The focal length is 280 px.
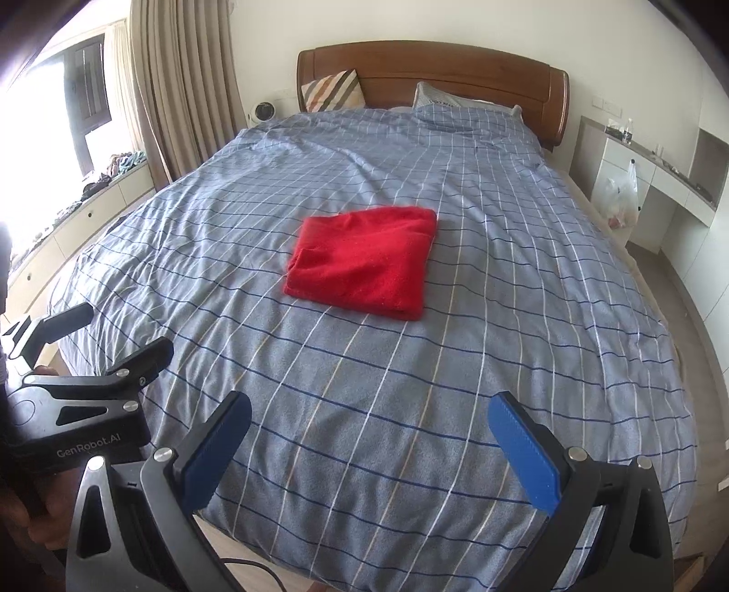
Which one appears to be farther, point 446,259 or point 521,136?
point 521,136

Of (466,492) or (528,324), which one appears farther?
(528,324)

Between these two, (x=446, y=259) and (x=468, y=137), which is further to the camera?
(x=468, y=137)

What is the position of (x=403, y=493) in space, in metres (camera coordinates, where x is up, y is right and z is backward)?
(-0.163, 0.032, -0.214)

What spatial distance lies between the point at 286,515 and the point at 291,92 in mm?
2404

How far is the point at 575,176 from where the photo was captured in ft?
4.374

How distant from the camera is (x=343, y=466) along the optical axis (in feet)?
0.759

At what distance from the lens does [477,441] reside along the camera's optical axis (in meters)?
0.231

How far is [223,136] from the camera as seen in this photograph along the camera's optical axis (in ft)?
5.908

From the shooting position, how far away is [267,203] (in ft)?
1.878

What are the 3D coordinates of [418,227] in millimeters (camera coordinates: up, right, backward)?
(135, 80, -427)

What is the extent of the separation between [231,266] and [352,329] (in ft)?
0.825

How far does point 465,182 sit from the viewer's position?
0.642 meters

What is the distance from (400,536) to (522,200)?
28.32 inches

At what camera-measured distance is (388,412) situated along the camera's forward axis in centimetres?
25.4

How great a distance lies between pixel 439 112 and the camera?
1.159 m

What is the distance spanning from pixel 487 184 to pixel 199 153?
2.129 meters

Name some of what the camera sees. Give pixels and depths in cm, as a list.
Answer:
- grey-blue pillow (456,103): 120.2 cm
